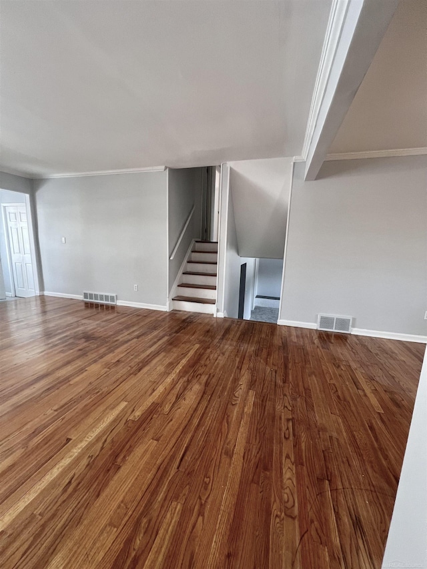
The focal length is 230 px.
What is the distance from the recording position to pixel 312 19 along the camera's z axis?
48.6 inches

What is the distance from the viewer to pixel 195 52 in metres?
1.48

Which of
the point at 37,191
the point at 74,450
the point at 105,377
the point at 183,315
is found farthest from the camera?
the point at 37,191

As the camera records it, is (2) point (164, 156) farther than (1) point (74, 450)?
Yes

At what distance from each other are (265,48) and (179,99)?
0.81 meters

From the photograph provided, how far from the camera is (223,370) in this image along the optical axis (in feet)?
7.42

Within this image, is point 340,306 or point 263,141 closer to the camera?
point 263,141

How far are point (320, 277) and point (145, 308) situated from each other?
9.93 feet

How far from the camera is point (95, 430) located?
1499 millimetres

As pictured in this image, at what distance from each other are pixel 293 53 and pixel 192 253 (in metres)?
3.78

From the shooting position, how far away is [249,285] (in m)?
7.27

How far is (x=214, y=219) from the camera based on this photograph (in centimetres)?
612

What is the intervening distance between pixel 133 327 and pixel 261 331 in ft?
6.02

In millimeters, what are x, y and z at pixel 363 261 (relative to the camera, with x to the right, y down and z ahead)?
(2044, -319, 3166)

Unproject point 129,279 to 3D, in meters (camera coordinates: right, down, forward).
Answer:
(-1.58, -0.10, 4.38)

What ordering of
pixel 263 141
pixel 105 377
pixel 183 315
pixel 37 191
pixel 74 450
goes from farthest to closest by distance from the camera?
pixel 37 191 → pixel 183 315 → pixel 263 141 → pixel 105 377 → pixel 74 450

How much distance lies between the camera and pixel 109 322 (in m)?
3.52

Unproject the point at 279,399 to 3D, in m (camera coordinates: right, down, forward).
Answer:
(0.52, 0.92, 1.85)

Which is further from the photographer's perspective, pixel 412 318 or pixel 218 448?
pixel 412 318

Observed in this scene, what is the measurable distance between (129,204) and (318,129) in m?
3.29

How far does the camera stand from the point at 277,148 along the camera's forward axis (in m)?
2.92

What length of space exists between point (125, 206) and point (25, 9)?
3008mm

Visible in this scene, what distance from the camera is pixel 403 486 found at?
0.67 meters
